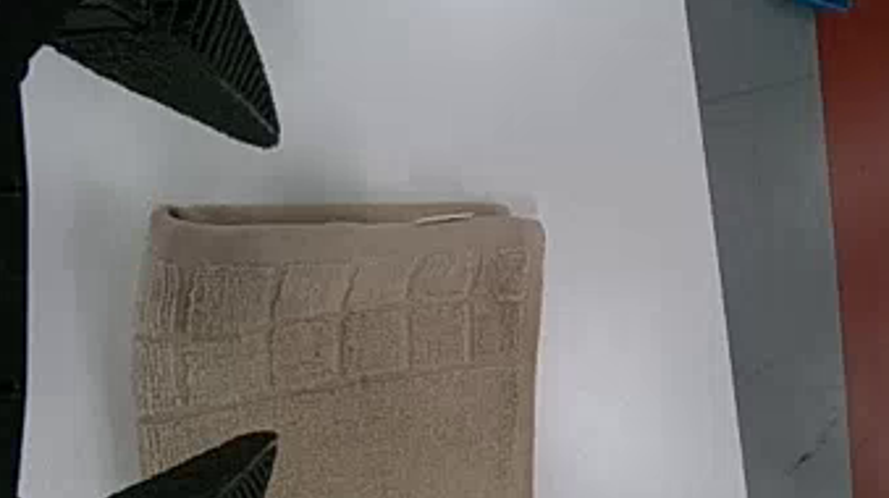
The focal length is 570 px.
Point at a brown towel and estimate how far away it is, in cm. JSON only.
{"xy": [339, 321], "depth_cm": 23.0}
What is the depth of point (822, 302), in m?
1.914
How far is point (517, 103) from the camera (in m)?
0.280
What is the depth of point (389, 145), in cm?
24.9
